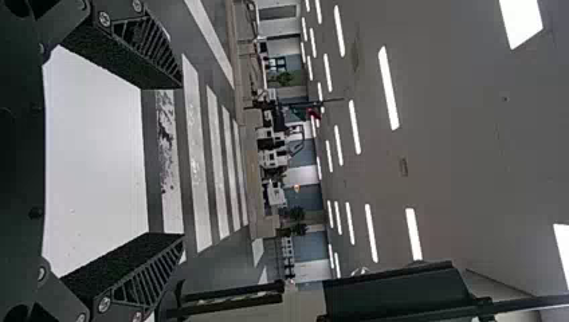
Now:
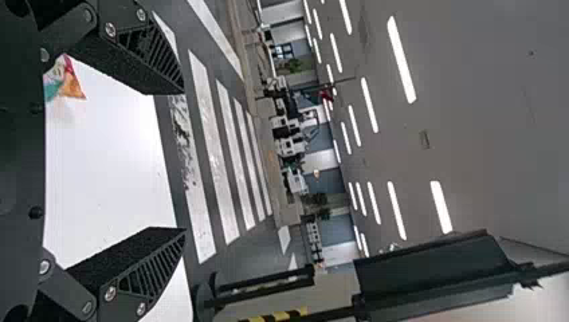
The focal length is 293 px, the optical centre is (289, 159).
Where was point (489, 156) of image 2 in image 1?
[461, 190]
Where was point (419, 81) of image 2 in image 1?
[402, 111]
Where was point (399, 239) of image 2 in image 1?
[371, 261]
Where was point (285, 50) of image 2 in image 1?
[278, 63]
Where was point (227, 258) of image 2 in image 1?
[197, 266]
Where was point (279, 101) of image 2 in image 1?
[267, 113]
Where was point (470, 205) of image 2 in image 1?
[440, 235]
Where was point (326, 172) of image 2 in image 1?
[306, 187]
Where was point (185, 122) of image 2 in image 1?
[170, 125]
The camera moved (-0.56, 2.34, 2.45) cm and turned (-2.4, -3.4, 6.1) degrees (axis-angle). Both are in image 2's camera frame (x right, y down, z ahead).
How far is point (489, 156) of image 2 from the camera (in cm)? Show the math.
In image 1: (461, 190)
Lens distortion: small
Corrected for the turn = (461, 190) rotated by (2.4, 3.4, -6.1) degrees = (487, 159)
Shift in y = 159 - 156 = 3 px, too small to triangulate
Depth: about 270.2 cm
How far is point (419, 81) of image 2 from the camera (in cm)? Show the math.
In image 1: (402, 111)
Lens distortion: small
Corrected for the turn = (402, 111) rotated by (2.4, 3.4, -6.1) degrees = (417, 84)
Shift in y = 84 - 81 = 3 px, too small to triangulate
Depth: about 380.5 cm
